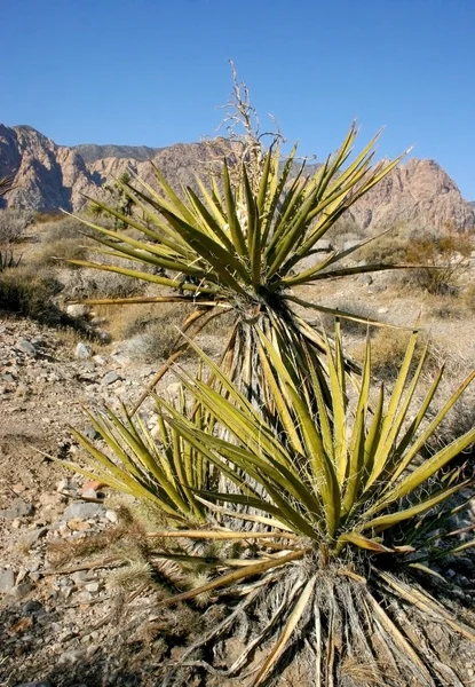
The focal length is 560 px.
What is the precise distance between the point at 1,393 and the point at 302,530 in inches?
180

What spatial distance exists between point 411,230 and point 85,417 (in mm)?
12887

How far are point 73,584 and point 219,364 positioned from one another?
62.6 inches

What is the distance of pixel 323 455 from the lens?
2.11 meters

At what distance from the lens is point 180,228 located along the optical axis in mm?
2467

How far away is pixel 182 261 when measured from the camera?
3.24 m

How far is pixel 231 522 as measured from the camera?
130 inches

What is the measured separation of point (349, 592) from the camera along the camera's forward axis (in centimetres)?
251

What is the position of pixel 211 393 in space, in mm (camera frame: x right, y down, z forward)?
(-123, 234, 2609)

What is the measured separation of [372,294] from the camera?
1243 centimetres

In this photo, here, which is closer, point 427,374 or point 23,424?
point 23,424

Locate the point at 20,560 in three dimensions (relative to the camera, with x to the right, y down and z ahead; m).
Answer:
(-1.40, 1.40, 3.58)

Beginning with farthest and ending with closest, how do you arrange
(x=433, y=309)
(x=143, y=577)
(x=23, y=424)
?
(x=433, y=309)
(x=23, y=424)
(x=143, y=577)

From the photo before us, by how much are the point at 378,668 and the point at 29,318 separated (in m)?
7.63

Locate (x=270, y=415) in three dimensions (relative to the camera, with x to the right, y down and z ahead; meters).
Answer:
(0.19, 0.40, 3.14)

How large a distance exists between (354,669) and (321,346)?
5.49 ft

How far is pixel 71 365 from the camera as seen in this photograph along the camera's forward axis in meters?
7.40

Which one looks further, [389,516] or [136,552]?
[136,552]

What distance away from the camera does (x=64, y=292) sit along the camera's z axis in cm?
1141

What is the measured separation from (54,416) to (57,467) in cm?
103

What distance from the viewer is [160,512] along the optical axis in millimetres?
3172

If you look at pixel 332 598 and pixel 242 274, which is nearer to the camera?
pixel 332 598

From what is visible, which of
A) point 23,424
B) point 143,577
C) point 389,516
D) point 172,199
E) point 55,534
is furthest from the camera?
point 23,424
